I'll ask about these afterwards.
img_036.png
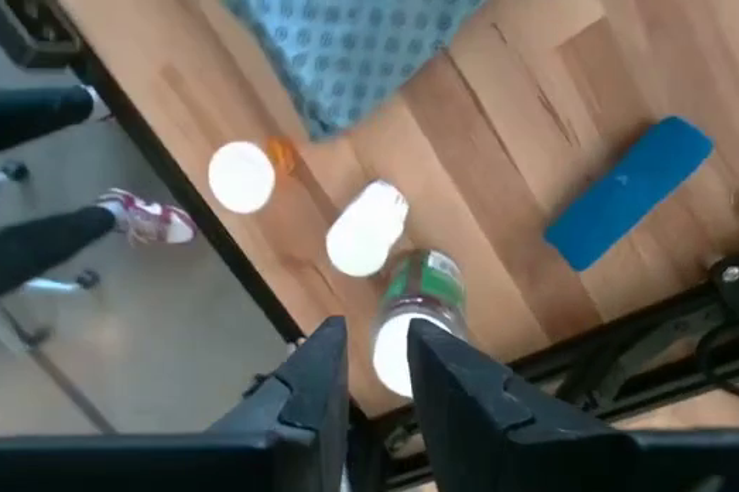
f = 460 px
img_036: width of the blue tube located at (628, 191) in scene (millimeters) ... 38
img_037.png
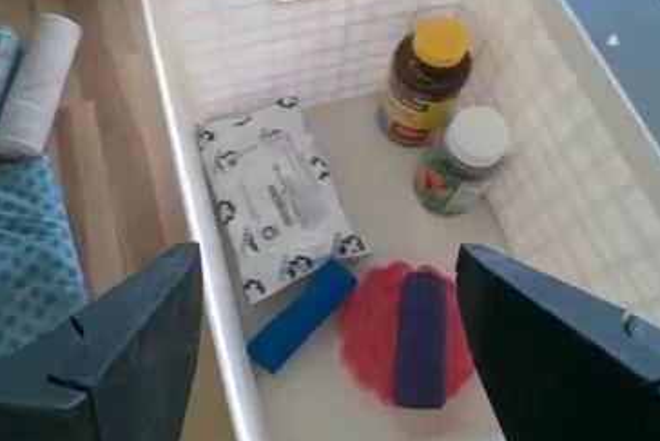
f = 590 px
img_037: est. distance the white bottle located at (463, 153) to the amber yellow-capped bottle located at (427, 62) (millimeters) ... 92
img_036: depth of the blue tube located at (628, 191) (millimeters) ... 297
